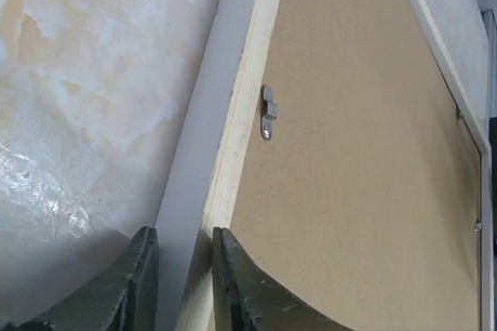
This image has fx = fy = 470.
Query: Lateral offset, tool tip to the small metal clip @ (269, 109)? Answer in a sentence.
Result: I'd say 3.6 cm to the right.
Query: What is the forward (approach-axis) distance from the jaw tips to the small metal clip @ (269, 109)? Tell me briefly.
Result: Roughly 6.9 cm ahead of the tips.
